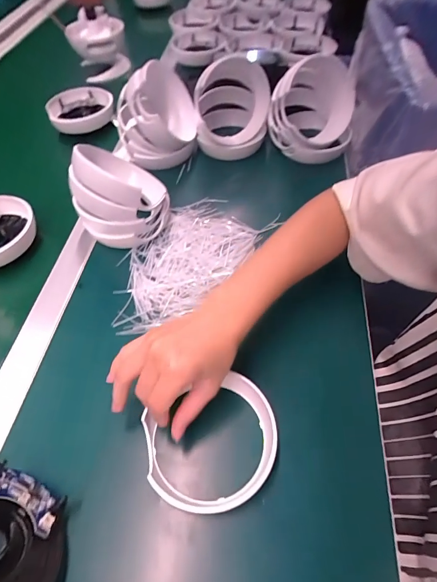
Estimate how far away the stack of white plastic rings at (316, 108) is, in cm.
54.7
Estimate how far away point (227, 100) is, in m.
0.503
